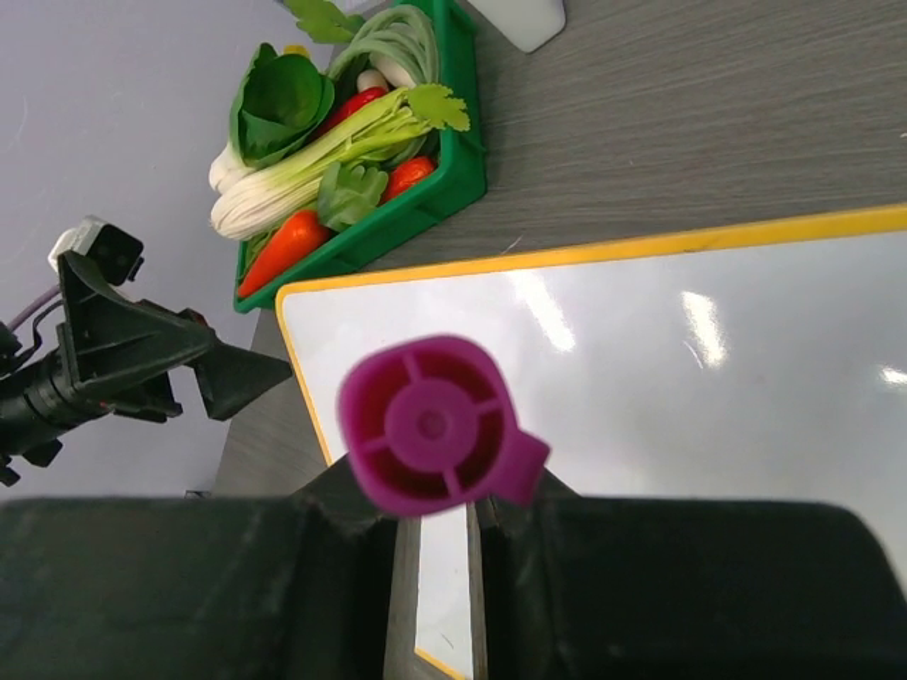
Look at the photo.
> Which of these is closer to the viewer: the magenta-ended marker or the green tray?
The magenta-ended marker sits closer.
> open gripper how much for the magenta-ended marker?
21 millimeters wide.
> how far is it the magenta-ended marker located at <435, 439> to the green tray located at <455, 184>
Estimated: 419 millimeters.
